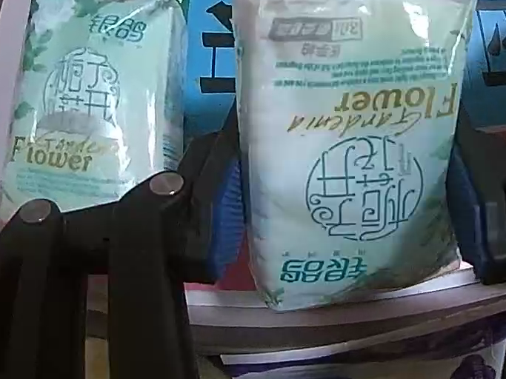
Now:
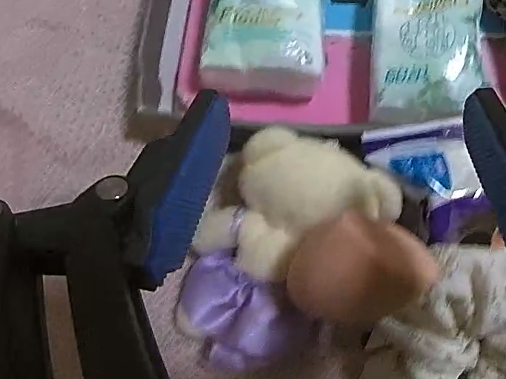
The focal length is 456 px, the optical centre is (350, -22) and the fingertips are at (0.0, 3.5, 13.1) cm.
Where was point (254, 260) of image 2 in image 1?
out of view
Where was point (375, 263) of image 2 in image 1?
out of view
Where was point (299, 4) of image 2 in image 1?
[122, 128]
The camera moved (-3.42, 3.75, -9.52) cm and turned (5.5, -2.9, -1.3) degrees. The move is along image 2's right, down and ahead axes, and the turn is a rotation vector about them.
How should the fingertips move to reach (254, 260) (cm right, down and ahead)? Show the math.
Same point in image 1: out of view, so can't triangulate
Estimated depth ≈ 14.3 cm
Right of the camera ≈ -3.6 cm
Down from the camera ≈ 10.5 cm
From the fingertips = (right, down, depth) − fingertips = (-3.6, 10.5, 14.3) − (0.0, 3.5, 13.1) = (-3.6, 7.0, 1.2) cm
Would closing now pinch that exact spot? no
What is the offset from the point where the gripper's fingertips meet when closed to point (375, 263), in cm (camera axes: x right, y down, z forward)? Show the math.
Same point in image 1: out of view, so can't triangulate
Estimated depth ≈ 11.5 cm
Right of the camera ≈ 0.7 cm
Down from the camera ≈ 8.4 cm
From the fingertips = (right, down, depth) − fingertips = (0.7, 8.4, 11.5) − (0.0, 3.5, 13.1) = (0.7, 4.9, -1.6) cm
Would closing now pinch that exact spot? no
